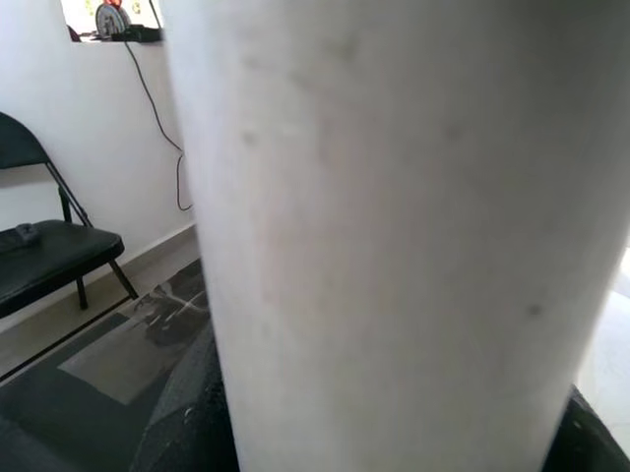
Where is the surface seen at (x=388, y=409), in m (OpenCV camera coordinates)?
(0.011, 0.025, 0.057)

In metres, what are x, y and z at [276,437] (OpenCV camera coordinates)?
(-0.006, 0.031, 0.060)

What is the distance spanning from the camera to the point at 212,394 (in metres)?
0.063

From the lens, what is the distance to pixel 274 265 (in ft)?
0.170

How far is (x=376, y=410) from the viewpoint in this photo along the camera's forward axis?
57mm

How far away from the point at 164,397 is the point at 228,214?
3.3 centimetres

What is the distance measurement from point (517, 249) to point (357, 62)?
1.14 inches

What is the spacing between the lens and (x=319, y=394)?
57mm

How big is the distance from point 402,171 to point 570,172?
20mm

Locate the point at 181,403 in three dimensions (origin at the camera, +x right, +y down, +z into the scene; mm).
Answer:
(-21, 27, 62)

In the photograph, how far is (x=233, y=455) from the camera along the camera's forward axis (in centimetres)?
6.5

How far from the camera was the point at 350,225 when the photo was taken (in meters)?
0.048

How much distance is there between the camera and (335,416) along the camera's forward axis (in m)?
0.058

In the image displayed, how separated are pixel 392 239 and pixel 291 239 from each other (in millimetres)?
12

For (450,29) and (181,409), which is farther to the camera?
(181,409)

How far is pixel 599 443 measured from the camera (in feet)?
0.197

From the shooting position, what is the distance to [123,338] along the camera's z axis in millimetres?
277
